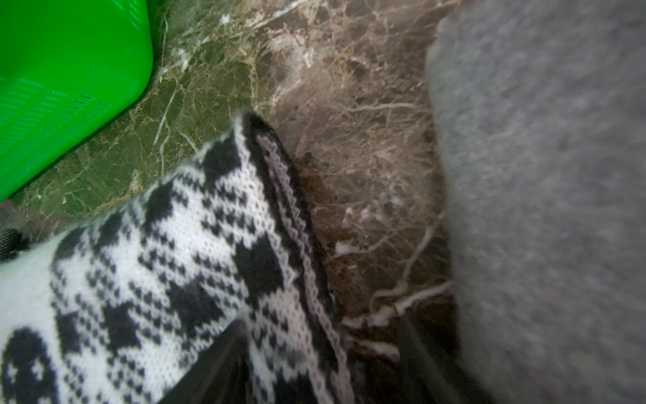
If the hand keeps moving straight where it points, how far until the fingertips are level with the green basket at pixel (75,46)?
0.091 meters.

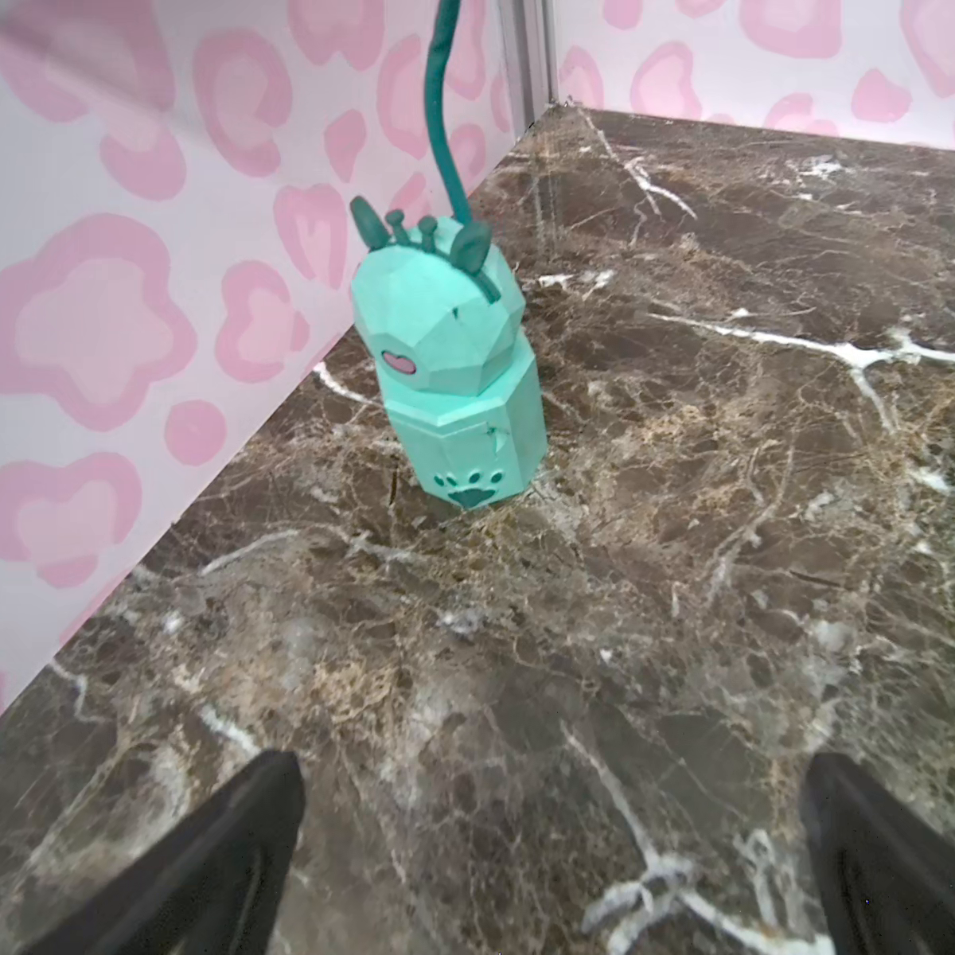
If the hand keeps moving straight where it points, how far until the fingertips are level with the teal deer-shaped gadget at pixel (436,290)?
0.108 meters.

